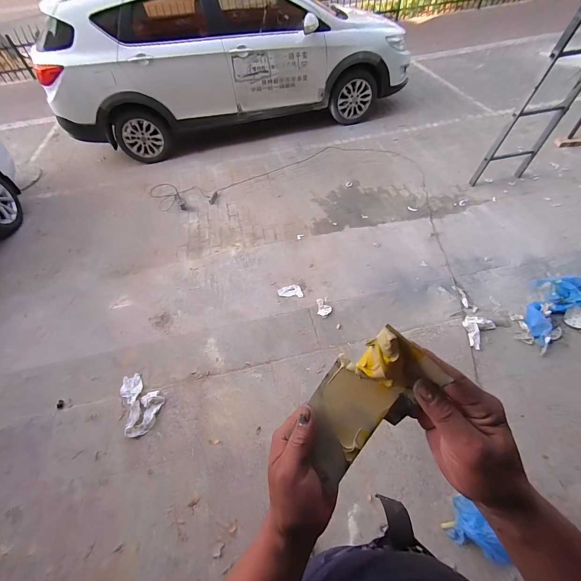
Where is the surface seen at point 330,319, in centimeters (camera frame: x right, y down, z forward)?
(25.1, 18.0, 178.5)

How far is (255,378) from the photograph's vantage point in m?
1.620

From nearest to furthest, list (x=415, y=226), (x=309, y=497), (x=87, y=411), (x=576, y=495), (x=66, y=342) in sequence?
(x=309, y=497)
(x=576, y=495)
(x=87, y=411)
(x=66, y=342)
(x=415, y=226)

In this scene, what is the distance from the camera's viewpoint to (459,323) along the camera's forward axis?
5.582ft

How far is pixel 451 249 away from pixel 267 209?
1680mm

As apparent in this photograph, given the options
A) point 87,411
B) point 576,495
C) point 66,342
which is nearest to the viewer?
point 576,495

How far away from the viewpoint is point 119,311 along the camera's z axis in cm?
203.6

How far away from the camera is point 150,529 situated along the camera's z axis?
124.2 cm

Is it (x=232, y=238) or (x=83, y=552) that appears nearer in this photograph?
(x=83, y=552)

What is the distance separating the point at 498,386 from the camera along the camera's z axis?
1505mm

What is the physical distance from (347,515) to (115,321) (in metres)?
1.788

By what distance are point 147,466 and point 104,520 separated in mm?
266

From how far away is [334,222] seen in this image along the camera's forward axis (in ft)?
8.532

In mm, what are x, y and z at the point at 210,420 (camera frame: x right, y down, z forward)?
(-424, 689, 1505)

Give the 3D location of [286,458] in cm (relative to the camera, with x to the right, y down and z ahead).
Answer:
(-0.4, 17.7, 30.0)

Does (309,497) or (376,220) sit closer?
(309,497)

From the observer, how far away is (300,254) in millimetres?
2378

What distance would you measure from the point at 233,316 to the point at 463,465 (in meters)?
1.729

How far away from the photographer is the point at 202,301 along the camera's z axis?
2.064m

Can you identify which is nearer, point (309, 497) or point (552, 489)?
point (309, 497)

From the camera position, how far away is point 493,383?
4.971ft

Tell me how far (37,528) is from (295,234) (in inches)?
93.08

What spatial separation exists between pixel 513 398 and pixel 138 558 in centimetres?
189.0
